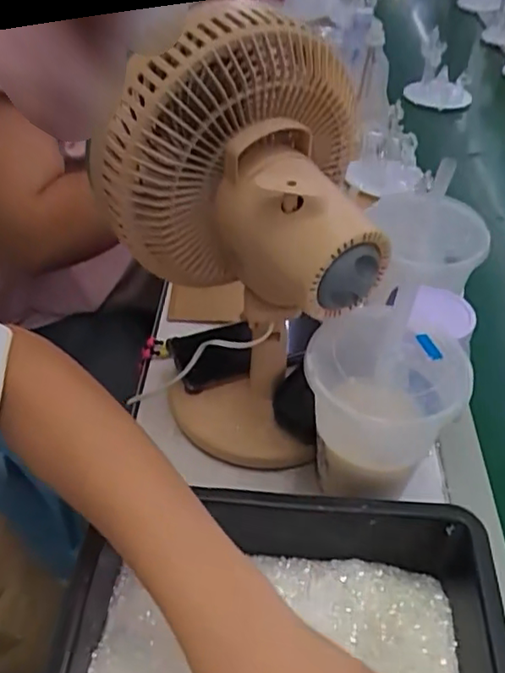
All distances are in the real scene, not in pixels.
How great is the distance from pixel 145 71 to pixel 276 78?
8.9 centimetres

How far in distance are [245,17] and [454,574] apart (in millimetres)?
424

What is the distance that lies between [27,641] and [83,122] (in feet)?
1.99

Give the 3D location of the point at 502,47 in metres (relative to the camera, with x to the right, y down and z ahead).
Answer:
(0.523, -0.604, 1.298)

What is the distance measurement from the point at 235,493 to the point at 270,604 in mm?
115

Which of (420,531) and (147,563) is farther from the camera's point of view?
(420,531)

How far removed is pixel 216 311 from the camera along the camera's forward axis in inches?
26.24

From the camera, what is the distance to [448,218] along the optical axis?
57.2cm

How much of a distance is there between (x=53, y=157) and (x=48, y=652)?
0.58 meters

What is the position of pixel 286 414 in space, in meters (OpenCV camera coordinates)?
(0.030, 0.070, 0.549)

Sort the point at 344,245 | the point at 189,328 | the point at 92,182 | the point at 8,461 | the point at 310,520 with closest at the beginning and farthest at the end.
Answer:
1. the point at 344,245
2. the point at 310,520
3. the point at 92,182
4. the point at 189,328
5. the point at 8,461

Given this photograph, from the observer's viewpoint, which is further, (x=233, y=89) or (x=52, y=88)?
(x=52, y=88)

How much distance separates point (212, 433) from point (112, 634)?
0.20 metres

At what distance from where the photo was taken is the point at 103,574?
17.24 inches

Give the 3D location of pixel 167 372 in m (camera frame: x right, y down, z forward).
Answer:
(-0.091, 0.038, 0.662)

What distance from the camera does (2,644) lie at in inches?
27.59

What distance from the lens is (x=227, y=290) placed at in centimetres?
62.2

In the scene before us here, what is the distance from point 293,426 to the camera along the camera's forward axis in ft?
1.84

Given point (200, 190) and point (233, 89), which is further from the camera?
point (200, 190)

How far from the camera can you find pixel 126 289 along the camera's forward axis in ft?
2.84

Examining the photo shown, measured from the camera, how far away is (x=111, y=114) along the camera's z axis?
1.405 feet

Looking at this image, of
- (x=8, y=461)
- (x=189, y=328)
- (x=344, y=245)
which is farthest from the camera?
(x=8, y=461)

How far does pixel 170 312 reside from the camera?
70.0 cm
